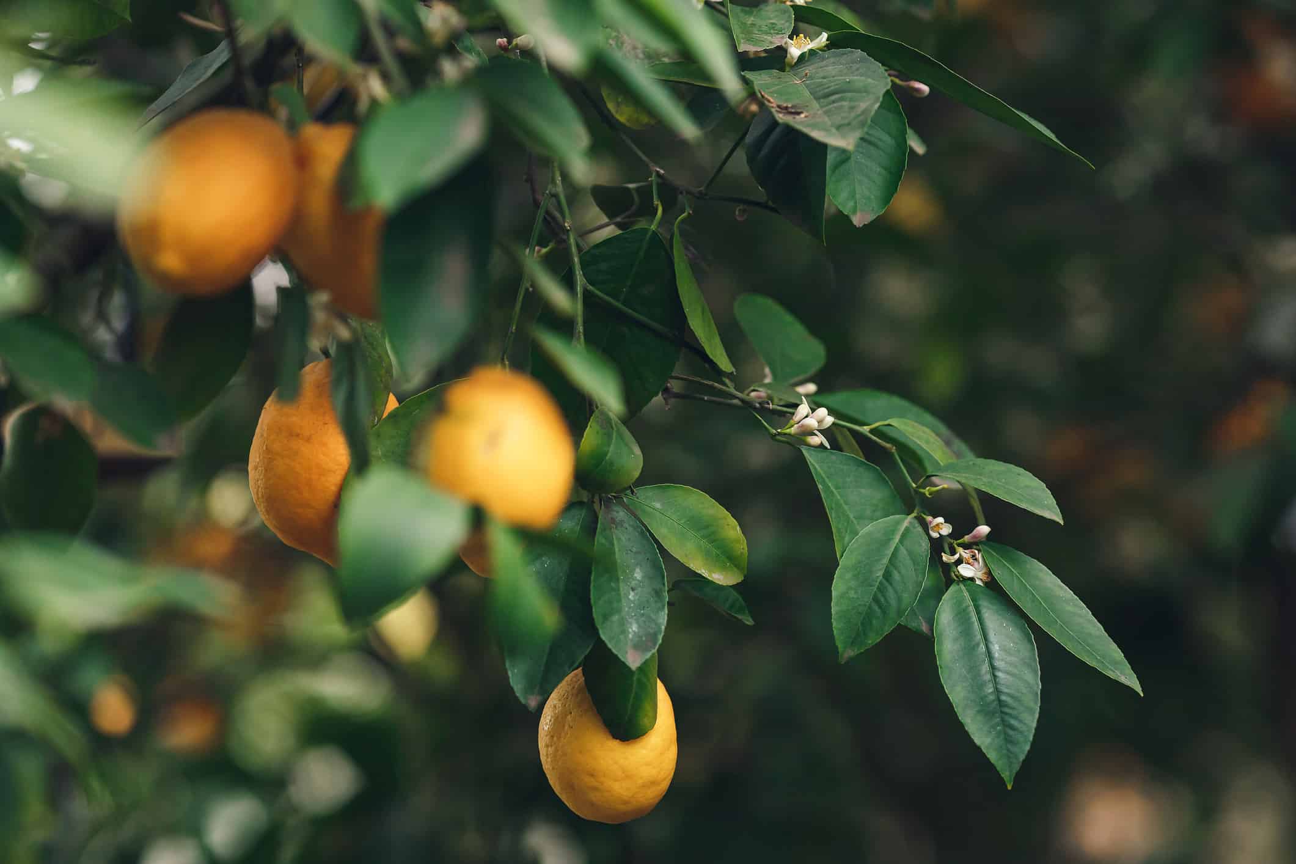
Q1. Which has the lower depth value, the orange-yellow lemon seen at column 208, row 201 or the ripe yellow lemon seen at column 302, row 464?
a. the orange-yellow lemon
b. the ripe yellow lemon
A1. a

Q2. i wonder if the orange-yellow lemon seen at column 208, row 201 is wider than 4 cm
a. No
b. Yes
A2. b

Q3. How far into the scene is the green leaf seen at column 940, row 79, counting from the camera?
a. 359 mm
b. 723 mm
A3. b

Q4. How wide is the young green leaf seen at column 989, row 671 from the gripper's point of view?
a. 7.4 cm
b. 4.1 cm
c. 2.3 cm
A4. b

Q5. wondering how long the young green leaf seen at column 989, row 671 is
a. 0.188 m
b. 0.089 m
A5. b

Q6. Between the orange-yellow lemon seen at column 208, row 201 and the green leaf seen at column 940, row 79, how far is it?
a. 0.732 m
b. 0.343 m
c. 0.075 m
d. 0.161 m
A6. b

